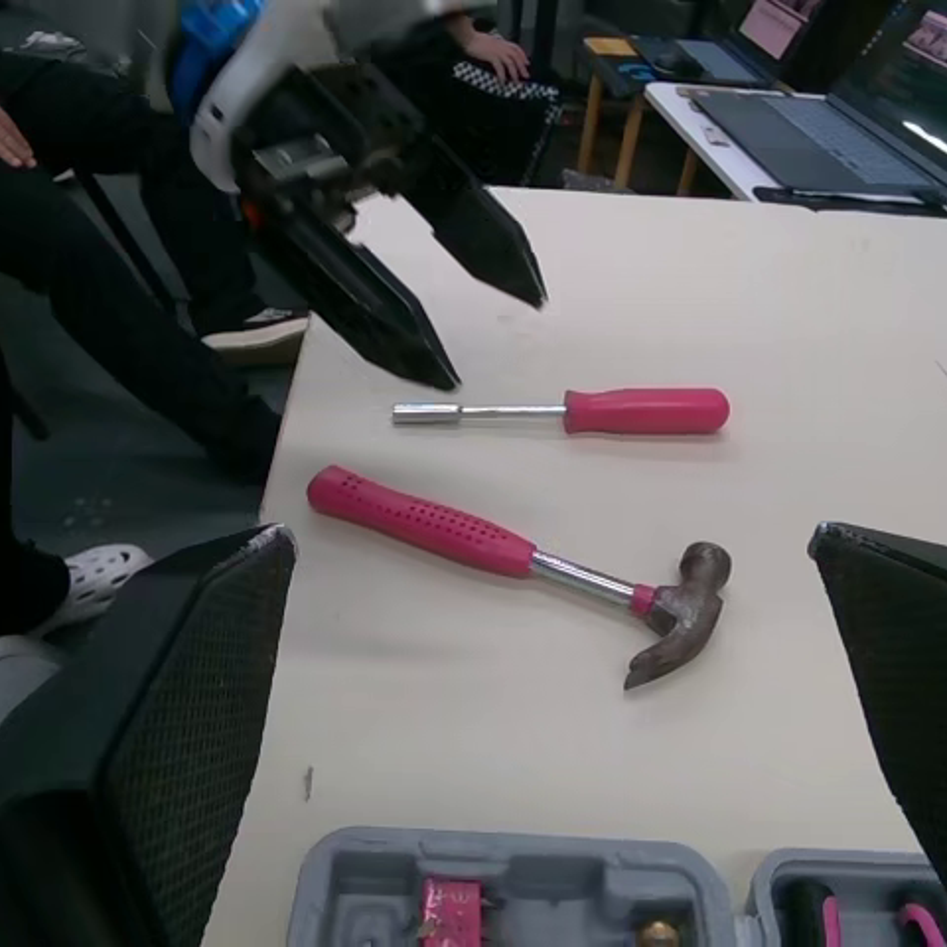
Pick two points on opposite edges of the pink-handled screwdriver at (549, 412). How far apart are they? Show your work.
True span ≈ 17.1 cm
Opposite edges: (393, 412), (728, 412)
Apparent span = 728 − 393 = 335 px
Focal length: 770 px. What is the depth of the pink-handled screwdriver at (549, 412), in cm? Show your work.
Distance from the camera = focal length × true span / apparent span = 770 × 17.1 / 335 = 39.3 cm
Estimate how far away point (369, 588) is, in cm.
31.4
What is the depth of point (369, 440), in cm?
38.6
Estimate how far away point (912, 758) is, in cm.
8.0
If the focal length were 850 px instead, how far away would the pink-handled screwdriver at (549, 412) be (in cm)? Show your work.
Distance from the camera = focal length × true span / apparent span = 850 × 17.1 / 335 = 43.4 cm
